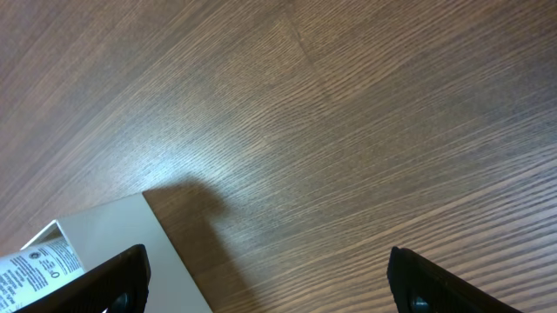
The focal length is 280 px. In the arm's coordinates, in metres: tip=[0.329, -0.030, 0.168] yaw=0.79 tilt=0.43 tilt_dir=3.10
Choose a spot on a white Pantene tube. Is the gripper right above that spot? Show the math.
White Pantene tube: pixel (39, 269)
Going straight down, the gripper lands at: (333, 173)
Error right in the picture ≈ -0.234 m
Error up in the picture ≈ -0.080 m
Picture right, in the arm's axes = (cos(yaw), sin(yaw)) = (cos(0.79), sin(0.79)) = (0.704, 0.710)
Picture up, in the arm's axes = (-sin(yaw), cos(yaw)) = (-0.710, 0.704)
Move = error right · picture right + error up · picture up = -0.234 · (0.704, 0.710) + (-0.080) · (-0.710, 0.704) = (-0.108, -0.222) m
Target = tip + move = (0.329, -0.030) + (-0.108, -0.222) = (0.221, -0.252) m
Distance to move = √((-0.108)² + (-0.222)²) = 0.247 m
Lined up (within 0.02 m)? 0.247 ≥ 0.02, so no
